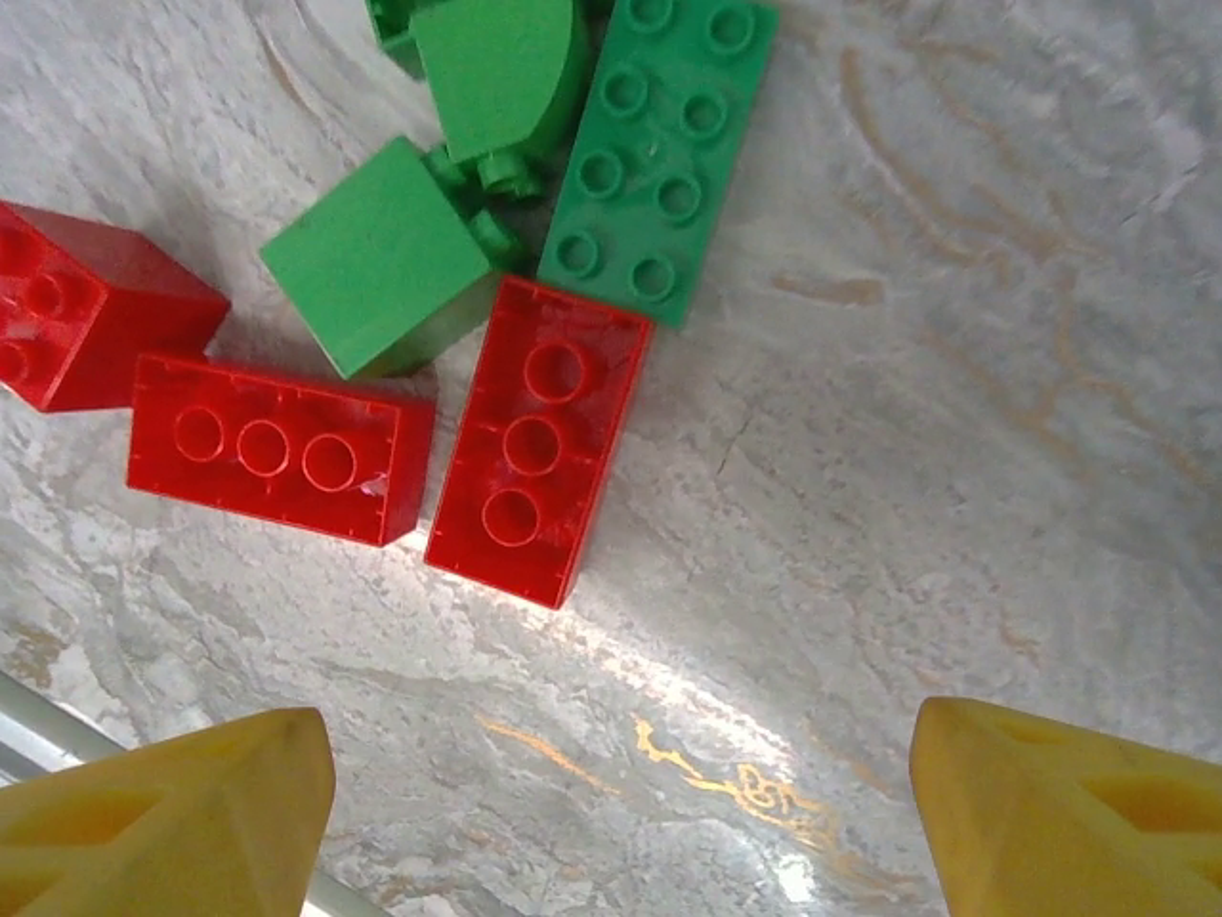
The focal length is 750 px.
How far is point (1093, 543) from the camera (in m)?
0.163
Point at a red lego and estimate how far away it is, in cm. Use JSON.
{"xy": [558, 371], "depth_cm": 15.9}
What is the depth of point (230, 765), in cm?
7.4
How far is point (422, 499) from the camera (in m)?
0.184
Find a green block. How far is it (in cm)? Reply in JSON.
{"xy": [684, 62], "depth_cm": 14.4}
